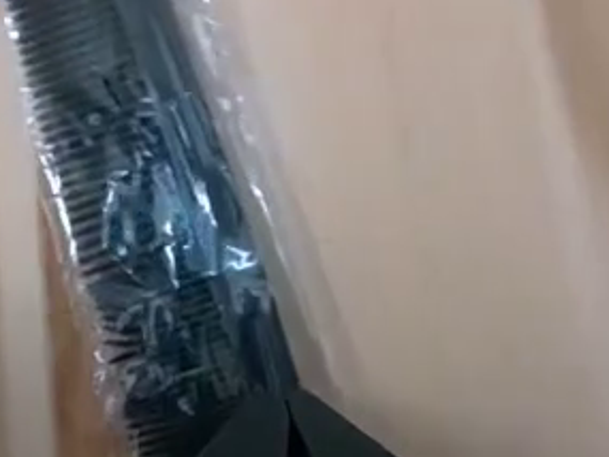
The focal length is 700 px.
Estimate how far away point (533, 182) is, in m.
0.12
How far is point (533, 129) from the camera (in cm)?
11.8
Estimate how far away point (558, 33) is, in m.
0.12
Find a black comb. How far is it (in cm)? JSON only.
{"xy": [159, 250], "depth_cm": 11.4}
